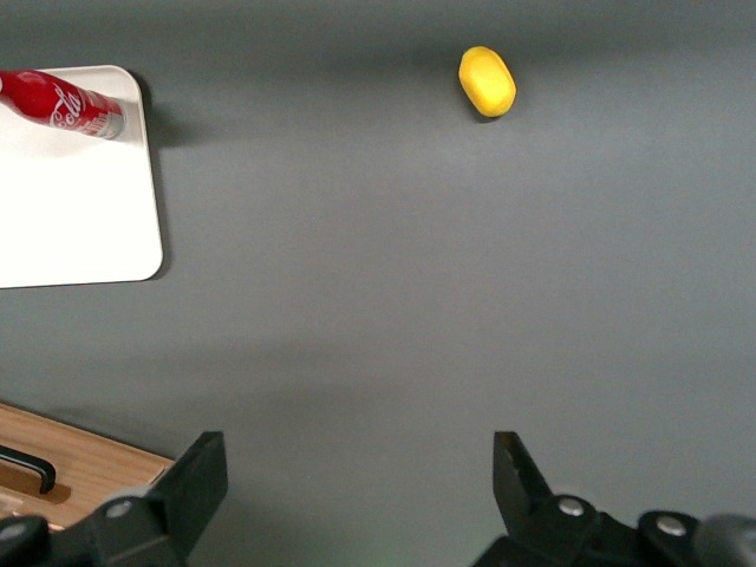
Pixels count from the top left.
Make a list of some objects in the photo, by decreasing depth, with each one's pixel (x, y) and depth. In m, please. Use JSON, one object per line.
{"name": "white tray", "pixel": [76, 208], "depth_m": 0.592}
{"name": "wooden box", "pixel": [90, 467], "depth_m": 0.580}
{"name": "yellow lemon", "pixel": [487, 80], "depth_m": 0.518}
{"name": "red coca-cola bottle", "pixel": [39, 97], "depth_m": 0.450}

